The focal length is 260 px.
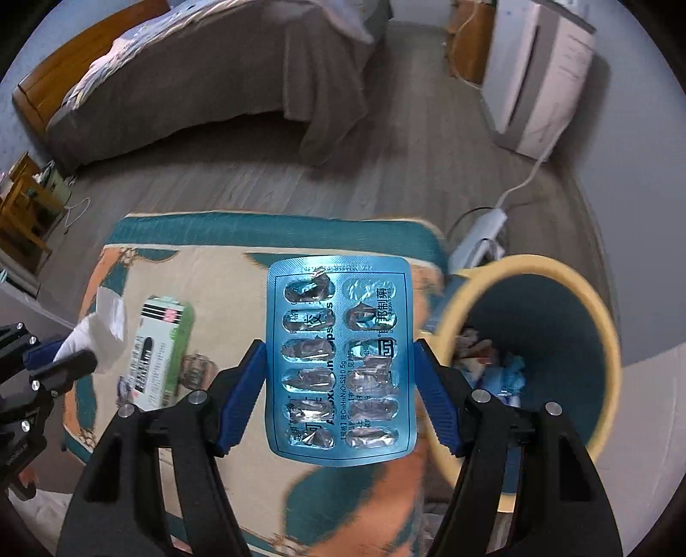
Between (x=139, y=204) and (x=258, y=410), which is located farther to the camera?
(x=139, y=204)

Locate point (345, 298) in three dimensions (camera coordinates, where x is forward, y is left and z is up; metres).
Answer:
(0.115, -0.003, -0.008)

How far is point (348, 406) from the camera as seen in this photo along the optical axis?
10.1 centimetres

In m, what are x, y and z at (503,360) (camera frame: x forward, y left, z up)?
(0.365, -0.274, -0.135)

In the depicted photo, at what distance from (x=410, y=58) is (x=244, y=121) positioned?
1109mm

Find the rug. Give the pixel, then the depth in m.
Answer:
(223, 300), 0.269 m

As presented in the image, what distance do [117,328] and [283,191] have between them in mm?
515

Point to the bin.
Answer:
(605, 326)

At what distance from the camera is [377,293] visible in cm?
11.6

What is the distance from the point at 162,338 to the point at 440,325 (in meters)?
0.279

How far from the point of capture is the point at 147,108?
596 millimetres

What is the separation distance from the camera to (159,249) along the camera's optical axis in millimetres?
304

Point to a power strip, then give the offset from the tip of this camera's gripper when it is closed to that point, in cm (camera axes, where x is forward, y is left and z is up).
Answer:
[480, 234], offset (35.0, -28.8, 13.1)

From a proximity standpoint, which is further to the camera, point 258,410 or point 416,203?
point 416,203

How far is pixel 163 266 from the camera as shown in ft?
0.970

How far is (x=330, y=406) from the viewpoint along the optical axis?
0.334 feet

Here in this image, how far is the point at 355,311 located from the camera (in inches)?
4.47

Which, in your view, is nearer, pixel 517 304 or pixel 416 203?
pixel 517 304

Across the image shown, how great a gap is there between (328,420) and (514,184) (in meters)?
0.825

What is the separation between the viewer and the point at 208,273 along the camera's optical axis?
28.3cm

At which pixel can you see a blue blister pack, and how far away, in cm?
[341, 369], 10.6 cm
